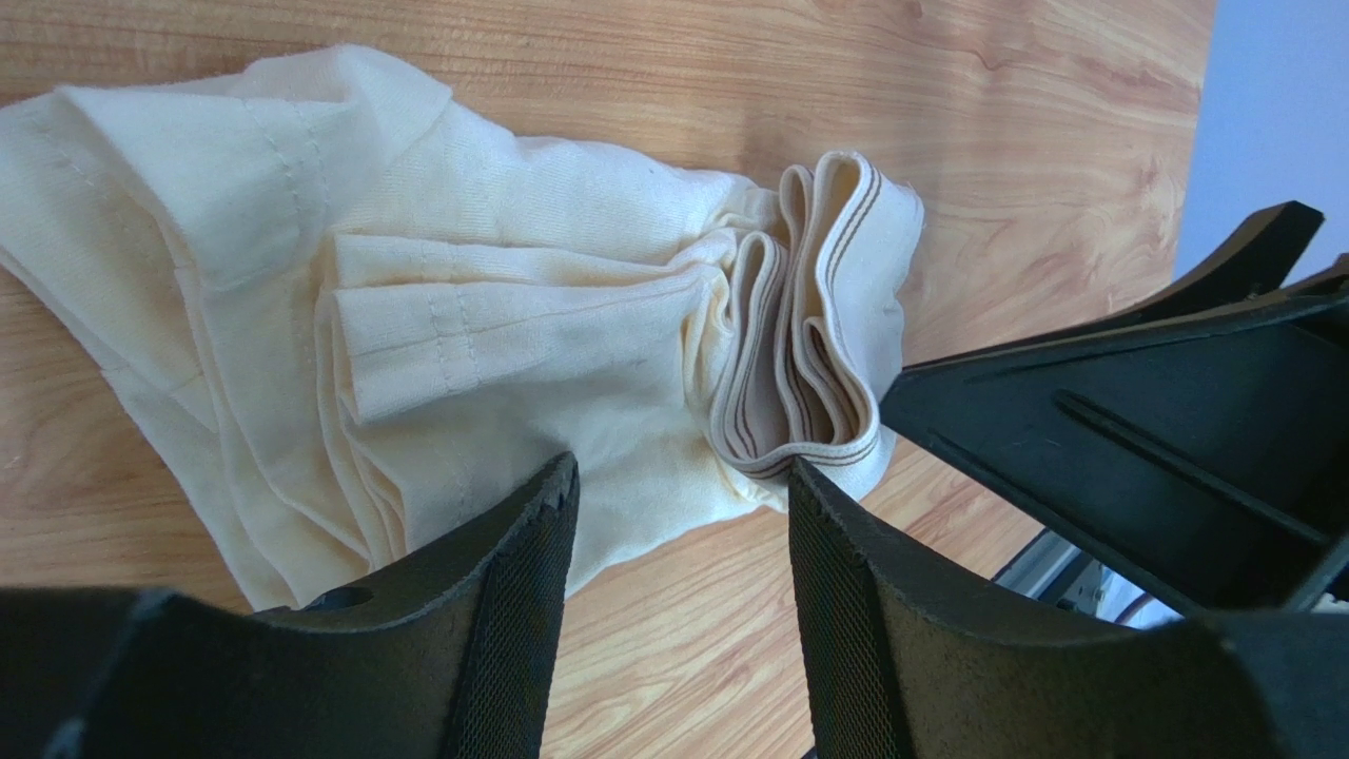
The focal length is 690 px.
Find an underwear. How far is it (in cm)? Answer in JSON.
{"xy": [475, 316], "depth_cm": 10.5}
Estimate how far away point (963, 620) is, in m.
0.068
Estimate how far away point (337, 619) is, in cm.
6.3
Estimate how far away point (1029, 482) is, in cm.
14.5
